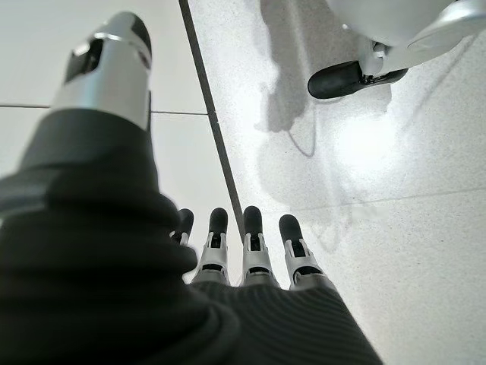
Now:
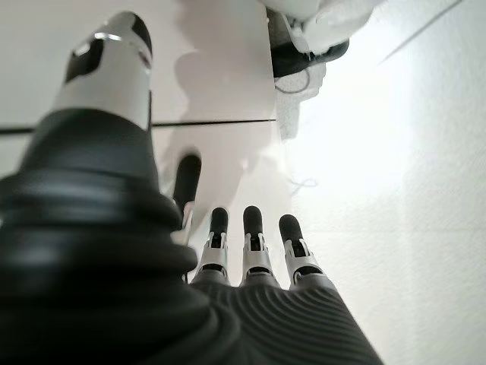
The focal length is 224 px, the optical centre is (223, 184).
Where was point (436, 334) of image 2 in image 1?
[386, 305]
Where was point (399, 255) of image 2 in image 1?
[340, 228]
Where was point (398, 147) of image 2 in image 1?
[325, 126]
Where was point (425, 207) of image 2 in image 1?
[356, 179]
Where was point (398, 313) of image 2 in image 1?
[347, 285]
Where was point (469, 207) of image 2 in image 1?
[396, 176]
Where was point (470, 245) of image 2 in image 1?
[403, 213]
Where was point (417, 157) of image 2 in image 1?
[343, 134]
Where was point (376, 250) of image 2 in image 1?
[320, 224]
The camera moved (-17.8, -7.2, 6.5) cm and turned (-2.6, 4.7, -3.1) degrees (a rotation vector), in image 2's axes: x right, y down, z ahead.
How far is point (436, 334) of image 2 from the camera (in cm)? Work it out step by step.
Match in image 1: (386, 305)
Lens distortion: too large to triangulate
Estimated depth ≈ 52.5 cm
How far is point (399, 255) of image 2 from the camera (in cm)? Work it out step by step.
Match in image 1: (340, 228)
Lens distortion: small
Without the rotation = (340, 228) rotated by (2.6, -4.7, 3.1) degrees = (315, 222)
Disparity in x = 315 - 399 = -84 px
Pixels from centre = 315 - 223 = 92 px
Depth = (focal length · move right - pixels from centre · move ahead) / disparity = (224 · (-17.8) - 92 · 6.5) / (-84) = (-3987.2 - 598) / (-84) = -4585.2 / (-84) = 54.6 cm
